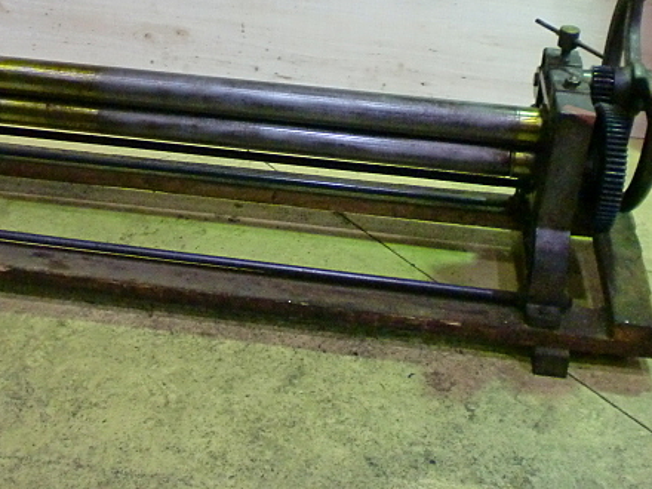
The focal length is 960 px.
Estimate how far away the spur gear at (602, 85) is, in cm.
160.2
